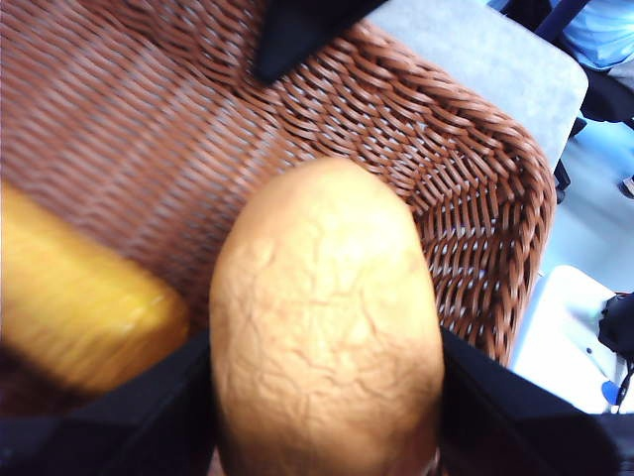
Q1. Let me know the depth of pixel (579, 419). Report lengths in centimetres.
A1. I'd say 8.5 centimetres.

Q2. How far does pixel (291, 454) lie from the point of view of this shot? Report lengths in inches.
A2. That's 4.4 inches.

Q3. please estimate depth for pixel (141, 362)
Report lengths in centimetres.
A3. I'd estimate 10.8 centimetres.

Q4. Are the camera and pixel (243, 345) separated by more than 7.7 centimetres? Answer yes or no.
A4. Yes

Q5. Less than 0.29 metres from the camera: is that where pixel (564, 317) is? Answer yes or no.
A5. No

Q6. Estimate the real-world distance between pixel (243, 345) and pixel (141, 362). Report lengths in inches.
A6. Close to 0.9 inches.

